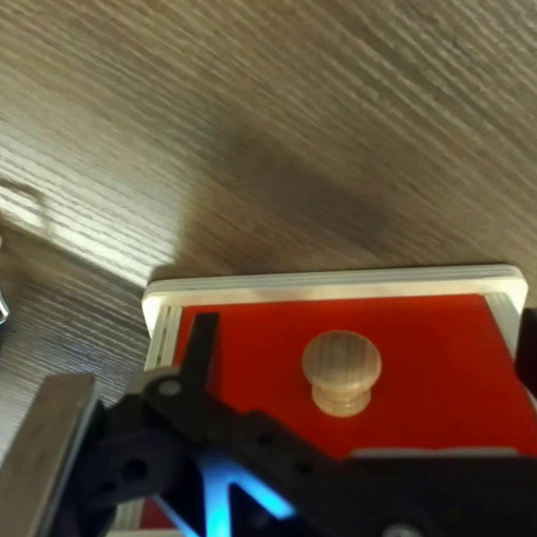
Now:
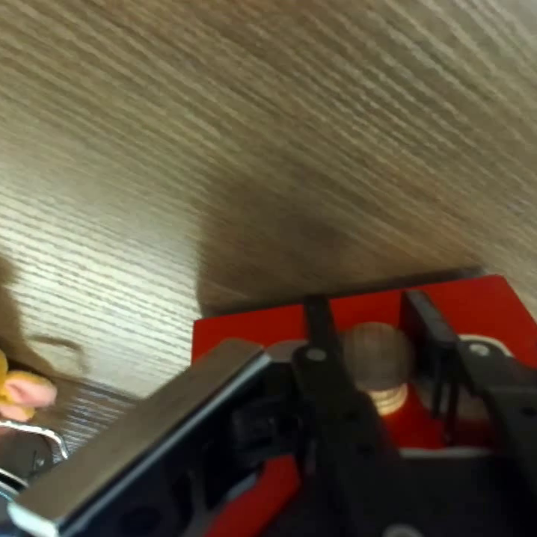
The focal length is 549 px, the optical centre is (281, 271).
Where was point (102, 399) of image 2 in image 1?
[57, 262]
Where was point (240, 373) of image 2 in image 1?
on the gripper
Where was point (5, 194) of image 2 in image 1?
out of view
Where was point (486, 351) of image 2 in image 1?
on the gripper
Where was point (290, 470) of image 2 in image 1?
on the gripper
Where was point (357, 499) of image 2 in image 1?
on the gripper
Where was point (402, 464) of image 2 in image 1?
on the gripper
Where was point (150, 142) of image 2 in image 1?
out of view
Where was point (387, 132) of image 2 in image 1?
out of view
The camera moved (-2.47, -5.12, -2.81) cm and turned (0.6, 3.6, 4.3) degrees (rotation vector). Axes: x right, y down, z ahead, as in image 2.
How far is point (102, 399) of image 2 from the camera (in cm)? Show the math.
In image 1: (57, 262)
Lens distortion: small
With the camera's turn undone = (57, 262) rotated by (-0.6, -3.6, -4.3) degrees = (16, 286)
Shift in y = 286 - 399 = -113 px
Pixels from centre = 286 - 271 = 15 px
Depth = (focal length · move down - pixels from centre · move ahead) / shift = (549 · (-5.12) - 15 · (-2.81)) / (-113) = (-2810.88 - (-42.15)) / (-113) = -2768.73 / (-113) = 24.5 cm
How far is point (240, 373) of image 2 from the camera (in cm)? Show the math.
In image 1: it moves with the camera, so can't triangulate
Depth ≈ 11.9 cm
